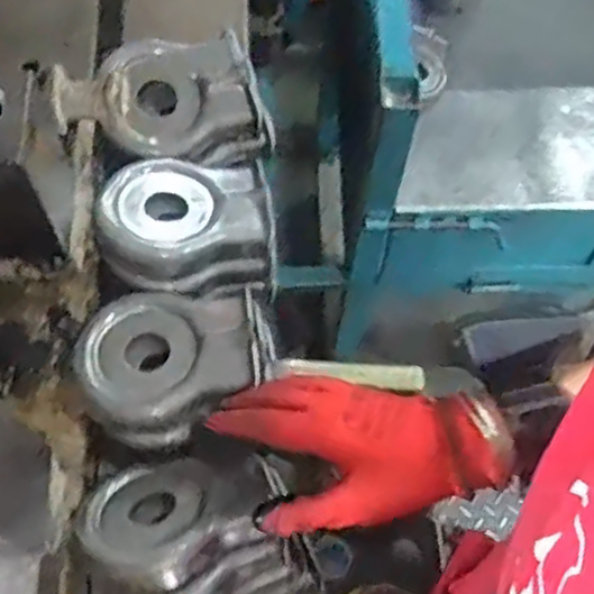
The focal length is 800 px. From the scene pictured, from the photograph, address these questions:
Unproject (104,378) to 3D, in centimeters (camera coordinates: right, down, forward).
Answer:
(-12.5, 5.3, 52.1)

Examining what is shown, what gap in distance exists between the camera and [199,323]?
55.4 cm

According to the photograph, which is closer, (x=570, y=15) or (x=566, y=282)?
(x=566, y=282)

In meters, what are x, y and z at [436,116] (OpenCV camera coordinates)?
(0.206, -0.267, 1.175)

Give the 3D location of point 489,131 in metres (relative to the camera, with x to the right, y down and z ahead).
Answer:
(0.286, -0.246, 1.184)

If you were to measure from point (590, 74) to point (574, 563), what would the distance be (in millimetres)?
1406

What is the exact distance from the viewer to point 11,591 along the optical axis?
412mm

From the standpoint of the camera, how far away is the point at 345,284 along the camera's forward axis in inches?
43.26

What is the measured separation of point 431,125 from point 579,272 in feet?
1.002

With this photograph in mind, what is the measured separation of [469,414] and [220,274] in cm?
22.1

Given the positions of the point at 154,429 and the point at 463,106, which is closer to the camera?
the point at 154,429

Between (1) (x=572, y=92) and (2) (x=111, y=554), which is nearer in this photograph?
(2) (x=111, y=554)

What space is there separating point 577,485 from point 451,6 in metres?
1.073

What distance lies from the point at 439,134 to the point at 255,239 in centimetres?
67.3

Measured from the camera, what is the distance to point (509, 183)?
115.9 cm

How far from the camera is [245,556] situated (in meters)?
0.492

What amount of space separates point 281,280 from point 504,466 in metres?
0.703

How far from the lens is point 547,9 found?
1413mm

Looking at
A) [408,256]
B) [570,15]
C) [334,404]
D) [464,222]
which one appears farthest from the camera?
[570,15]

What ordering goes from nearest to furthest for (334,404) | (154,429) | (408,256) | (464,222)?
1. (334,404)
2. (154,429)
3. (464,222)
4. (408,256)

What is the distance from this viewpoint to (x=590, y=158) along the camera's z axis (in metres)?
1.157

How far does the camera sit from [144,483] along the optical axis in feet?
1.714

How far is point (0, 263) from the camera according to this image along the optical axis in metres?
0.519
